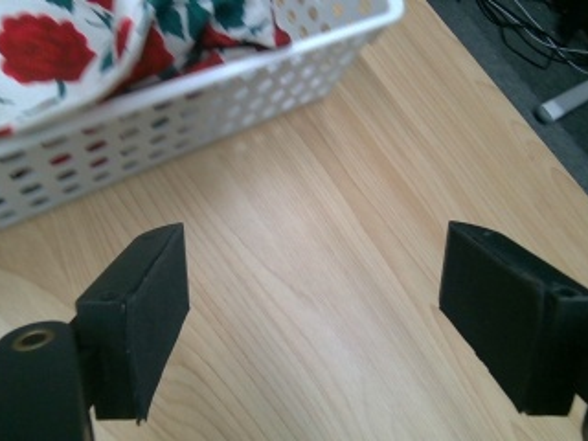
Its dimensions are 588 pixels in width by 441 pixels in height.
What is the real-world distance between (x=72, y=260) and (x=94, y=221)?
0.069ft

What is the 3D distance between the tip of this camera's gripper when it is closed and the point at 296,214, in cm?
11.7

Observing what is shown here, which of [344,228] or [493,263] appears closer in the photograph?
[493,263]

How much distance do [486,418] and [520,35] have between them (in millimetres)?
1786

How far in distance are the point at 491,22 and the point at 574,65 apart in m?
0.392

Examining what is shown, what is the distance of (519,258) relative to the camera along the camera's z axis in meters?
0.081

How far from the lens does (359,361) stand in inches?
8.23

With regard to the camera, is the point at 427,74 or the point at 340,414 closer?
the point at 340,414

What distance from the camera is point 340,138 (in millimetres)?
260

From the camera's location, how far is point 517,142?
31.6cm

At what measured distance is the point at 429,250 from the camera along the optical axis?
0.250 meters

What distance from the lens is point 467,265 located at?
0.091m

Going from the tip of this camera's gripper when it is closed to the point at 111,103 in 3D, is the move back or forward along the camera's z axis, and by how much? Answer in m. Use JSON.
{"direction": "forward", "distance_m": 0.022}

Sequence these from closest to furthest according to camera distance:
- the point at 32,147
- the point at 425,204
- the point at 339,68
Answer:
1. the point at 32,147
2. the point at 339,68
3. the point at 425,204

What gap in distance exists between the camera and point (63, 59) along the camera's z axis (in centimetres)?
14.1

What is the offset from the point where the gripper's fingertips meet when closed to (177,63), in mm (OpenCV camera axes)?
(-48, -65, 34)

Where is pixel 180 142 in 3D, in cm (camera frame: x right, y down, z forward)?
(-5.7, -3.9, 20.0)

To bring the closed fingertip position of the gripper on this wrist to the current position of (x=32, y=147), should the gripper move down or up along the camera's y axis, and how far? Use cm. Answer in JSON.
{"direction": "up", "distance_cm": 3.1}

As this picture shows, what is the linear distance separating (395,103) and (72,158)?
21.7 cm

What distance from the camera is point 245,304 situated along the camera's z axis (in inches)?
7.89

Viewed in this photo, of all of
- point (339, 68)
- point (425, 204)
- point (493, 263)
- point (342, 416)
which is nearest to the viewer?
point (493, 263)

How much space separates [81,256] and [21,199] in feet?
0.123

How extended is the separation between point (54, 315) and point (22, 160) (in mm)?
72

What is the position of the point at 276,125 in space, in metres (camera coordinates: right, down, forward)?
(-0.011, -0.058, 0.247)

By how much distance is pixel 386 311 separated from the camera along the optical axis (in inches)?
8.85

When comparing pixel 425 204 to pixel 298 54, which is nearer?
pixel 298 54

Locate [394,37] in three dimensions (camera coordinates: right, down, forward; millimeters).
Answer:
(78, -143, 315)
